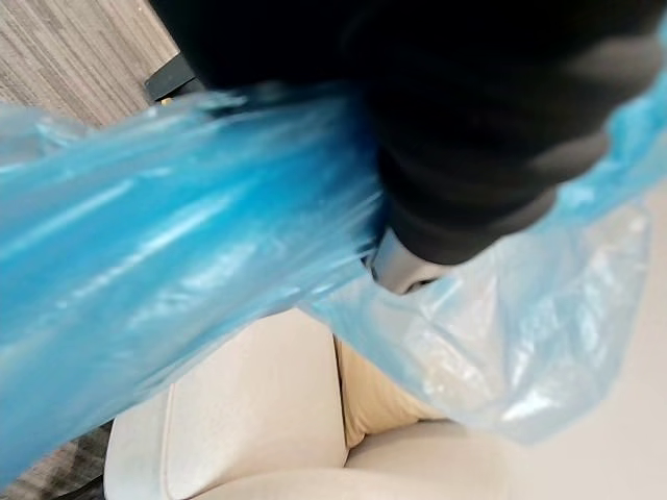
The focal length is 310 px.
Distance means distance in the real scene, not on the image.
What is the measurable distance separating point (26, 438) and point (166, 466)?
40.6 cm

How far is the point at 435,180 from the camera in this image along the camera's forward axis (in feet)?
0.20

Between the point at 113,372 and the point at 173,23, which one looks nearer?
the point at 173,23

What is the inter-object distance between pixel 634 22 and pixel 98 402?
0.443ft

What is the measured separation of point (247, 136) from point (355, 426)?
817 mm

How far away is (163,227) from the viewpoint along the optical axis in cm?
8.1

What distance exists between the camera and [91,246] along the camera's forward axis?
78mm

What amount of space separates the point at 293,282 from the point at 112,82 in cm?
135.7

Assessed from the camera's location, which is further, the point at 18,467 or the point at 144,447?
the point at 144,447

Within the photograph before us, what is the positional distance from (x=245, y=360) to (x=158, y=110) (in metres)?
0.51

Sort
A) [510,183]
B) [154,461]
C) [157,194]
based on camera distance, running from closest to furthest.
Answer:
1. [510,183]
2. [157,194]
3. [154,461]

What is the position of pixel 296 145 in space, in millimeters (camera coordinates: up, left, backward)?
(28, 11, -77)

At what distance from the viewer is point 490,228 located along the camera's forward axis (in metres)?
0.06

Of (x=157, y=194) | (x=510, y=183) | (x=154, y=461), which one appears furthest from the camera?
(x=154, y=461)

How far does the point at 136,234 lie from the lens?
0.263 ft

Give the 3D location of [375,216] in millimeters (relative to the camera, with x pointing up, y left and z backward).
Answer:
(12, -9, -87)

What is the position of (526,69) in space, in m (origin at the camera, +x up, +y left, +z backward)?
(0.026, -0.025, -0.043)

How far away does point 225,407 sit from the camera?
1.515 ft

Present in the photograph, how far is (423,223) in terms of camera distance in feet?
0.22

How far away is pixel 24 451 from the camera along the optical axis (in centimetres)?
8.1

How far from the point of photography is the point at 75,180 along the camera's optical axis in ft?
0.24

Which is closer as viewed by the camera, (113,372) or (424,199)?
(424,199)
